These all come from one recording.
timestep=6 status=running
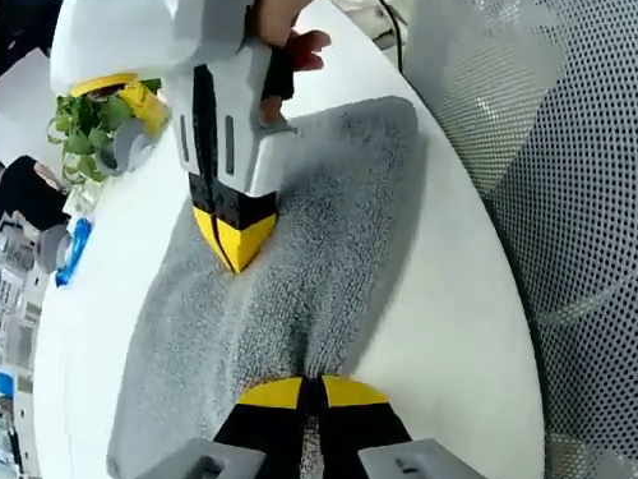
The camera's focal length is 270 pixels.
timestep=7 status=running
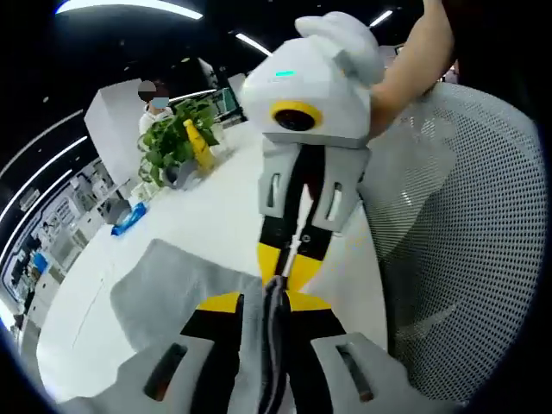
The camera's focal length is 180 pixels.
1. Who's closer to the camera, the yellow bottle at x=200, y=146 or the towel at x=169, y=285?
the towel
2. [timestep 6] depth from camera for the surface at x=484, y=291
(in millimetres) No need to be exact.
about 107 millimeters
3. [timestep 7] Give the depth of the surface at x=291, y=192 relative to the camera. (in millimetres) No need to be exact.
about 143 millimeters
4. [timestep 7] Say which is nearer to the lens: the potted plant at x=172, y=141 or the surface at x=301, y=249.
the surface at x=301, y=249
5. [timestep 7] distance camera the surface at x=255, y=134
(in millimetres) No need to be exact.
about 898 millimeters
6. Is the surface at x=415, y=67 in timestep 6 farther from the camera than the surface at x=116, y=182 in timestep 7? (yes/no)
no
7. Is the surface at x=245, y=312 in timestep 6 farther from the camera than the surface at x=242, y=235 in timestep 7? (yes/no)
no
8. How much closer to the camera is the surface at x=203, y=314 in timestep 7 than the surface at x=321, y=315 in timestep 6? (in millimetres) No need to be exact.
45 millimeters
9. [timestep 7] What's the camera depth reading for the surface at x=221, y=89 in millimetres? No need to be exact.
about 1637 millimeters
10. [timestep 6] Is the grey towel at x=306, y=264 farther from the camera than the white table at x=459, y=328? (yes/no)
yes
